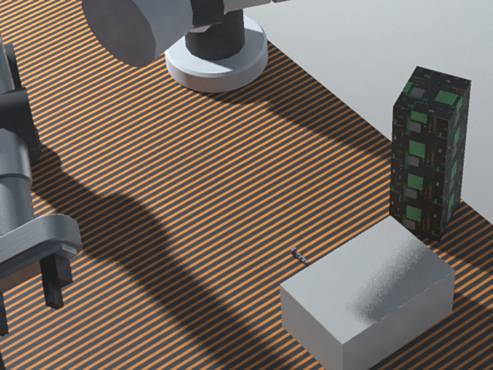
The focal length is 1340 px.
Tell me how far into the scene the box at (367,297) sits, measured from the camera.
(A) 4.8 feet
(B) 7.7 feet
(A) 4.8 feet
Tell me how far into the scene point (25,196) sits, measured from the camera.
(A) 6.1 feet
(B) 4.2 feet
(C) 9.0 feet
(B) 4.2 feet
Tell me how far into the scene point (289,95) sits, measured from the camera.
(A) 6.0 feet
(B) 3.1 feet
(A) 6.0 feet
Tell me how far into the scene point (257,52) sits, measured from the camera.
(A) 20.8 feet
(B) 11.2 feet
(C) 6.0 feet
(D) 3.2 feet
(C) 6.0 feet
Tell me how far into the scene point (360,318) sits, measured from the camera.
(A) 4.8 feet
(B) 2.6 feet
(A) 4.8 feet
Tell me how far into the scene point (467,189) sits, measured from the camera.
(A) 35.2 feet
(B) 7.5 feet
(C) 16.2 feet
(B) 7.5 feet
